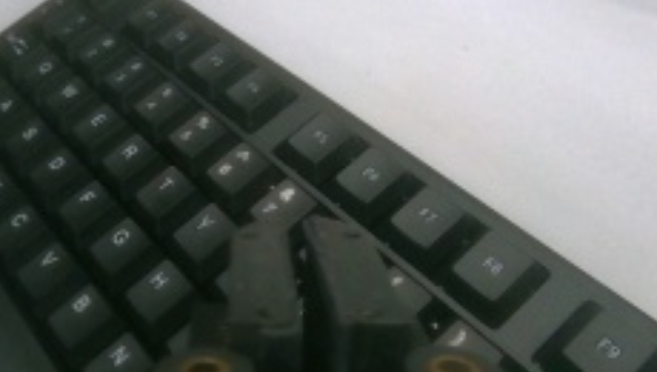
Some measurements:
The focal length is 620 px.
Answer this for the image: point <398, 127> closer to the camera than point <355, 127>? No
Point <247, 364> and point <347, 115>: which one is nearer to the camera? Closer: point <247, 364>
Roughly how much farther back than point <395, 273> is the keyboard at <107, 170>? Around 1.1 inches, I think.
